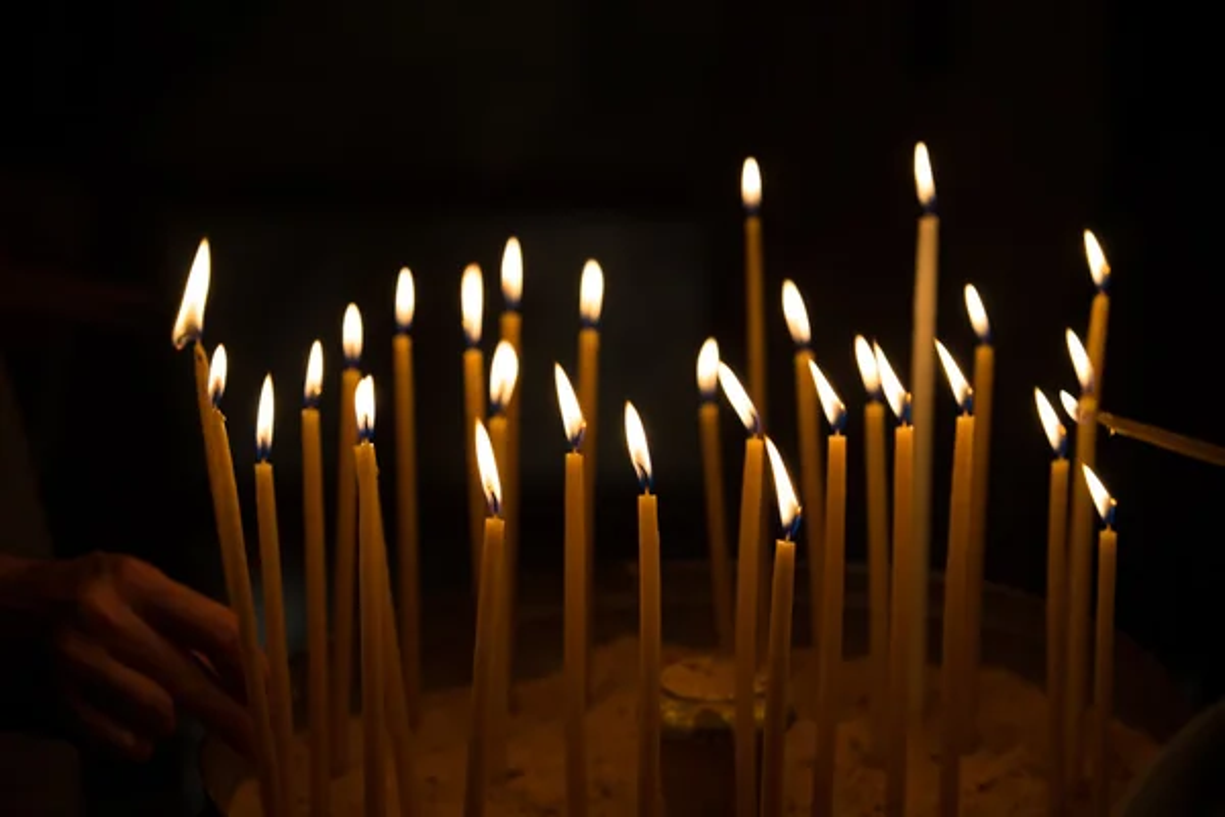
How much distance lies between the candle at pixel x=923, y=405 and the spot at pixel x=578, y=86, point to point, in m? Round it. Somewhere around 0.29 m.
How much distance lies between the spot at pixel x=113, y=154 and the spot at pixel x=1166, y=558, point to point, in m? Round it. Somewhere around 0.58 m.
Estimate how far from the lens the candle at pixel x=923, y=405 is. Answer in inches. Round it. It's roughly 35 in from the lens.
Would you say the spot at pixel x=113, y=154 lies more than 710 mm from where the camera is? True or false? true
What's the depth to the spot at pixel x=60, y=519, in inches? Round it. About 41 in.
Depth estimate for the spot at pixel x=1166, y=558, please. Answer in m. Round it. Somewhere near 1.11 m.
